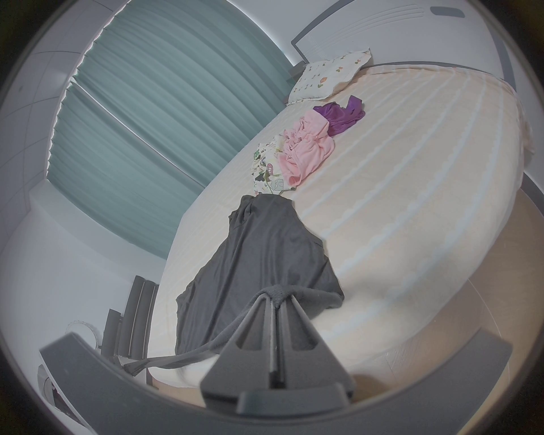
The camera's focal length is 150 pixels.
far object the spot at pixel (276,104) vs the spot at pixel (140,262) = The spot at pixel (140,262)
the spot at pixel (177,264) depth = 76.6 cm
the spot at pixel (276,104) / the spot at pixel (187,293) distance = 181.8 cm
the spot at pixel (187,293) z-depth = 47.4 cm
